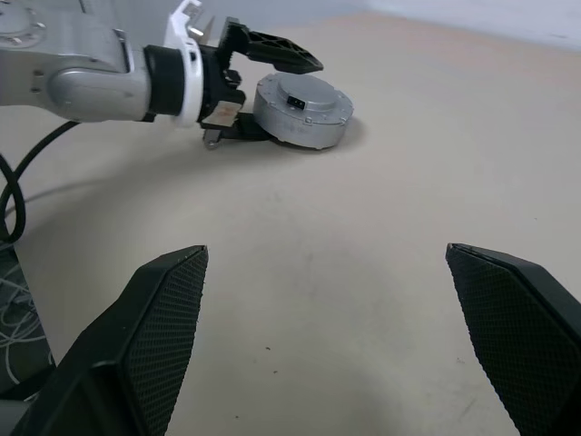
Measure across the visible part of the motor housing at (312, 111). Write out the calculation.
Actual size ≈ 8.2 cm
Opposite edges: (254, 100), (349, 119)
Size in pixels = √((349 - 254)² + (119 - 100)²) = 97 px
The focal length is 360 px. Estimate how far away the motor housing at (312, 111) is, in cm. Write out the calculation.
Depth = focal length · actual size / size in pixels = 360 · 8.2 / 97 = 30.4 cm
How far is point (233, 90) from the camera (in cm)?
25.8
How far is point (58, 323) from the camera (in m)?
0.20
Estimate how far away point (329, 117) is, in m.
0.30
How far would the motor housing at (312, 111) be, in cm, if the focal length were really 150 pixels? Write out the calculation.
Depth = focal length · actual size / size in pixels = 150 · 8.2 / 97 = 12.7 cm
